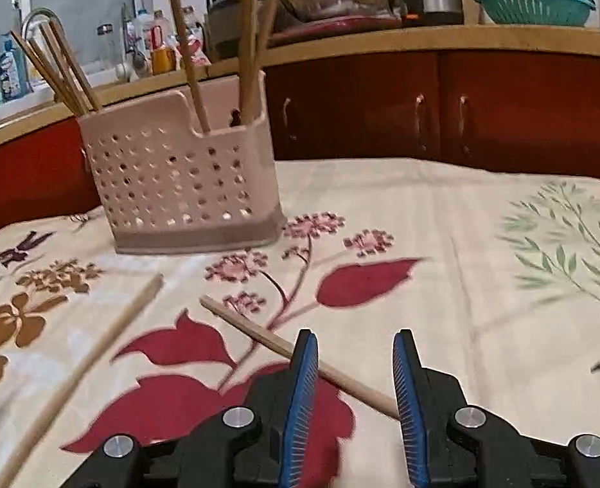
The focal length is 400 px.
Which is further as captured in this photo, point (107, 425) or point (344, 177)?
point (344, 177)

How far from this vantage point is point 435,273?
0.266m

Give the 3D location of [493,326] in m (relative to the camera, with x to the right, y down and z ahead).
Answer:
(0.110, 0.048, 0.206)

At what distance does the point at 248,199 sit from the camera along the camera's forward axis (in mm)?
333

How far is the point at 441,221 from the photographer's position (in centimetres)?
33.6

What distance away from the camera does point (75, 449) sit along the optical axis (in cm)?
16.9

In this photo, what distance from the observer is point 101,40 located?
4.550ft

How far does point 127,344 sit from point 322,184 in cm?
32.2

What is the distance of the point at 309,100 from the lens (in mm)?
838

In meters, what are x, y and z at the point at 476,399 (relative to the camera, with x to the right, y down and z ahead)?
(0.081, 0.074, 0.163)

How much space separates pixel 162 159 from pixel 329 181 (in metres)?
0.243

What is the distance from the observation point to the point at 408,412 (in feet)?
0.274

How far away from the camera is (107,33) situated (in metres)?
1.334

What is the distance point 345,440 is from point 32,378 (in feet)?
0.736

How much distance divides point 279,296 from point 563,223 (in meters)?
0.254

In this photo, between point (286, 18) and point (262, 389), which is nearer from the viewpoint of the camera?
point (262, 389)

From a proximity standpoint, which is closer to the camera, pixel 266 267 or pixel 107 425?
pixel 107 425

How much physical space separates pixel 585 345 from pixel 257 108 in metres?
0.294

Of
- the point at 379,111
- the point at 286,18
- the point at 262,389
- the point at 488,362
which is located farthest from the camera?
the point at 286,18

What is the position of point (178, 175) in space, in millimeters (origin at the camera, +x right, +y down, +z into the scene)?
(-107, -59, 331)

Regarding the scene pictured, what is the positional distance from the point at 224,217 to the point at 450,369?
230 mm

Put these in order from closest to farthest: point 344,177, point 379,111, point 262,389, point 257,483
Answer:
point 257,483
point 262,389
point 344,177
point 379,111

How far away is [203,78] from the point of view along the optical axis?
105.2 cm
